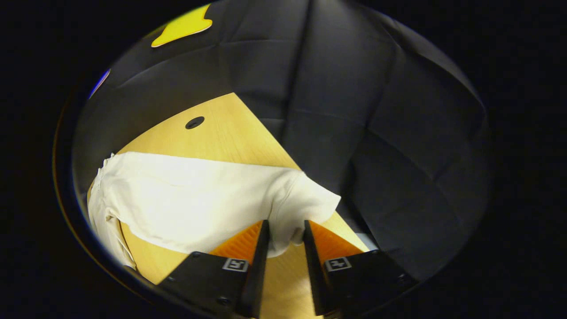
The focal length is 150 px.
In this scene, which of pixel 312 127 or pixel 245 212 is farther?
pixel 312 127

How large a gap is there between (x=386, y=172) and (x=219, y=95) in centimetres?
65.8

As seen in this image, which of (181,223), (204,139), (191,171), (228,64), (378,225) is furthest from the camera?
(378,225)

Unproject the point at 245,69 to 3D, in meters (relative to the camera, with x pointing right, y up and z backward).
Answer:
(-0.130, 0.360, -0.371)

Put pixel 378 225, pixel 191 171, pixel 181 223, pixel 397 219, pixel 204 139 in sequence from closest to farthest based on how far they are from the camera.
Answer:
pixel 181 223 < pixel 191 171 < pixel 204 139 < pixel 397 219 < pixel 378 225

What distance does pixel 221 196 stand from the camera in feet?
0.56

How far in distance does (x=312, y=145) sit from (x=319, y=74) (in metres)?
0.32

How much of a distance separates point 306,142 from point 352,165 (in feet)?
0.73

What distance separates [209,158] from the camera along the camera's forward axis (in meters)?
0.21

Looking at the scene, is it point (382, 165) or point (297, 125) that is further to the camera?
point (297, 125)

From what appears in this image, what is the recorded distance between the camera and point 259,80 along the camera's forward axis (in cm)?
42.5

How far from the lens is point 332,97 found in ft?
1.35

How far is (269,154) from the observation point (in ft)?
0.72

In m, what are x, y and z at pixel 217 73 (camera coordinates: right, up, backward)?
(-0.213, 0.326, -0.335)

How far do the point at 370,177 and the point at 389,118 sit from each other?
264 mm

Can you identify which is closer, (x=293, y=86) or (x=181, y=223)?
(x=181, y=223)

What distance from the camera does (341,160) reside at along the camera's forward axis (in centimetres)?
57.1

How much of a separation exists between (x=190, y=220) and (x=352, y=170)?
591mm

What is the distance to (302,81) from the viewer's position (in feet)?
1.37

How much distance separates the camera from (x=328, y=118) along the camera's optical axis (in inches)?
18.52

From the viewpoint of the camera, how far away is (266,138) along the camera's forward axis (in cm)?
24.7

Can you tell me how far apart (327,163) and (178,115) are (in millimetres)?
625

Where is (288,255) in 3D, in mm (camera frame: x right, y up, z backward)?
(5, -118, -130)
